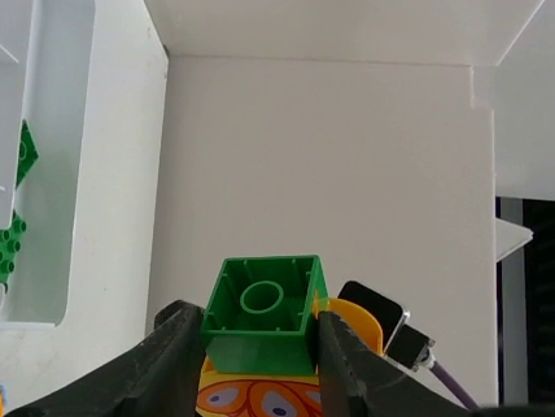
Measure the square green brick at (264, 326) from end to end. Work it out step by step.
True size ≈ 3.7 cm
Opposite edges: (264, 257), (264, 373)
Size in the image = 373 - 257 = 116 px
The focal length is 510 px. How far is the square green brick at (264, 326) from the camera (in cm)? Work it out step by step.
Distance = focal length × true size / size in the image = 510 × 3.7 / 116 = 16.3 cm
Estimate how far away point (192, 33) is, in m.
0.786
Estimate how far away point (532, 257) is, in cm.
355.0
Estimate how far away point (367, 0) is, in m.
0.698
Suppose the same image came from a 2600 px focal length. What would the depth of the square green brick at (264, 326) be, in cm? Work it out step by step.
Distance = focal length × true size / size in the image = 2600 × 3.7 / 116 = 82.9 cm
